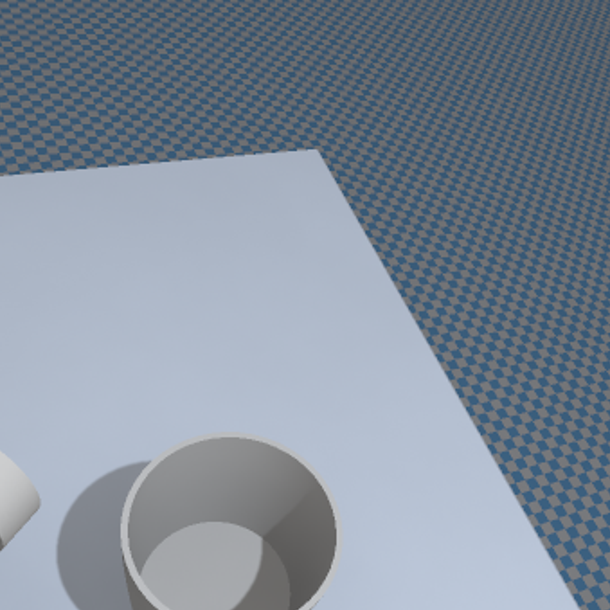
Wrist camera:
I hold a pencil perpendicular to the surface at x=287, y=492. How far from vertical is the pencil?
85°.
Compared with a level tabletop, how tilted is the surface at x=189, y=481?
85°.
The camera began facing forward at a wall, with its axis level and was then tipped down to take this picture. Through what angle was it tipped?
48°.
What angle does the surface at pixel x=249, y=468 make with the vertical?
5°.
